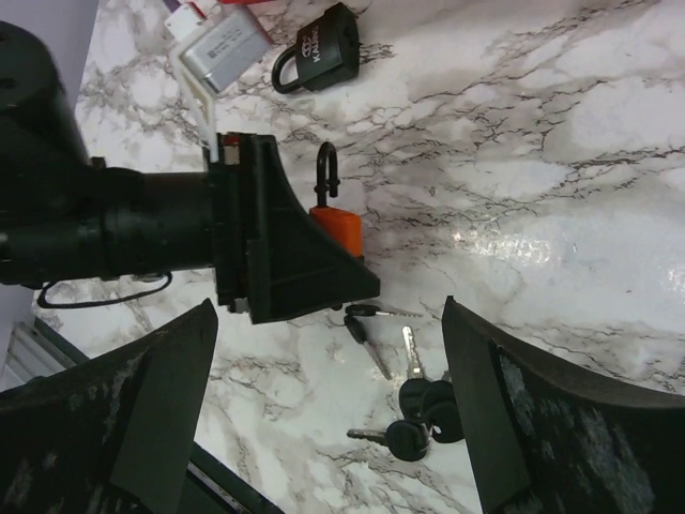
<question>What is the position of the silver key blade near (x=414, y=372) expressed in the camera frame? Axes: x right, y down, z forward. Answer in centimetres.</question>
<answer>(4.8, 7.7, 28.8)</answer>
